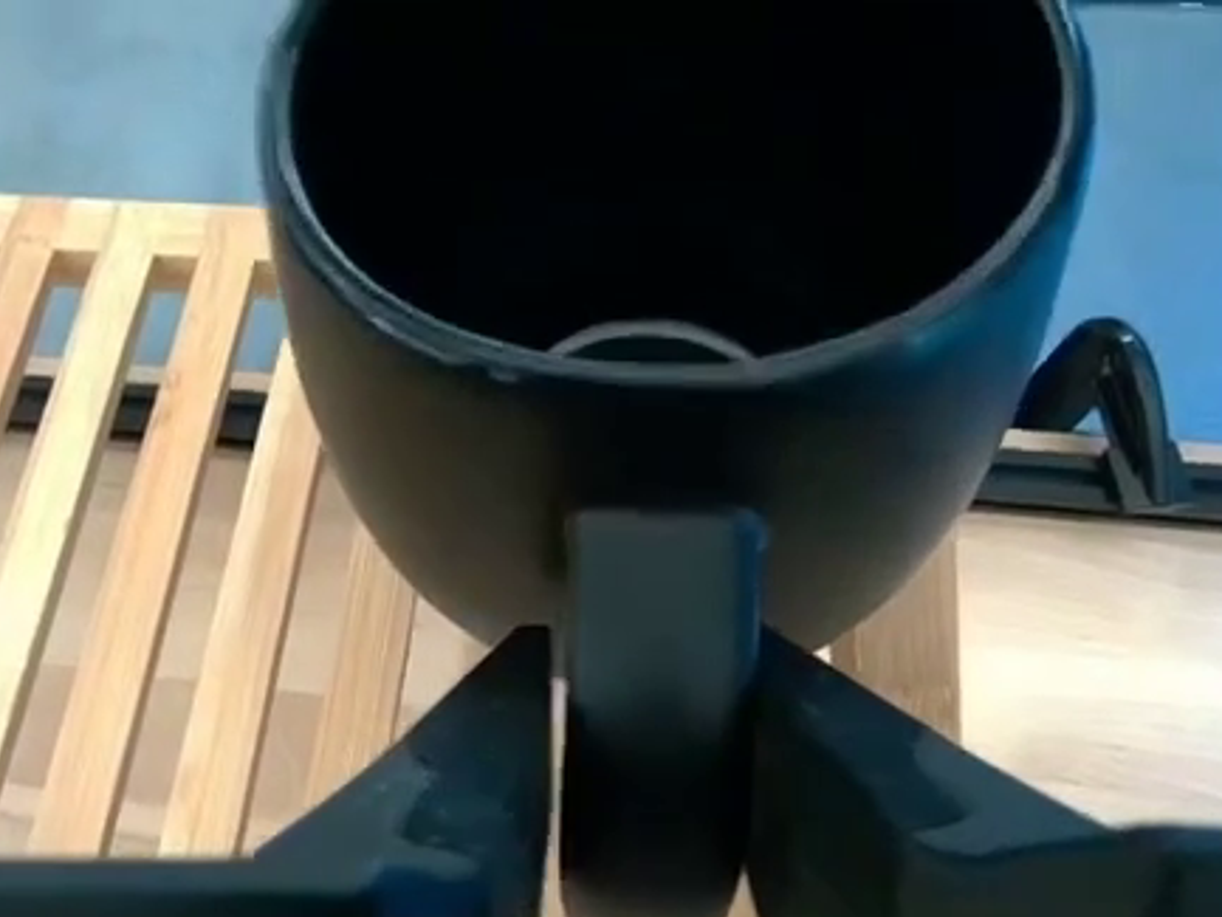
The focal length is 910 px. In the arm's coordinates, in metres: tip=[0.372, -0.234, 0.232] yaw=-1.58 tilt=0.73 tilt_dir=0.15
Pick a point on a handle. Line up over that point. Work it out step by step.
Handle: at (664, 610)
Spot straight below the gripper: (633, 659)
Gap right in the picture ≈ 0.005 m
Gap up in the picture ≈ -0.001 m
Picture right, in the arm's axes = (cos(yaw), sin(yaw)) = (cos(-1.58), sin(-1.58)) = (-0.009, -1.000)
Picture up, in the arm's axes = (-sin(yaw), cos(yaw)) = (1.000, -0.009)
Move = gap right × picture right + gap up × picture up = 0.005 × (-0.009, -1.000) + (-0.001) × (1.000, -0.009) = (-0.001, -0.005) m
Target = tip + move = (0.372, -0.234) + (-0.001, -0.005) = (0.371, -0.239) m
Length of the move = √((-0.001)² + (-0.005)²) = 0.005 m
Already lined up (within 0.02 m)? 0.005 < 0.02, so yes
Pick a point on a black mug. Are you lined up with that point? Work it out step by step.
Black mug: at (670, 227)
Spot straight below the gripper: (633, 659)
Gap right in the picture ≈ 0.008 m
Gap up in the picture ≈ 0.074 m
Picture right, in the arm's axes = (cos(yaw), sin(yaw)) = (cos(-1.58), sin(-1.58)) = (-0.009, -1.000)
Picture up, in the arm's axes = (-sin(yaw), cos(yaw)) = (1.000, -0.009)
Move = gap right × picture right + gap up × picture up = 0.008 × (-0.009, -1.000) + 0.074 × (1.000, -0.009) = (0.074, -0.009) m
Target = tip + move = (0.372, -0.234) + (0.074, -0.009) = (0.446, -0.243) m
Length of the move = √(0.074² + (-0.009)²) = 0.075 m
Lined up (within 0.02 m)? 0.075 ≥ 0.02, so no
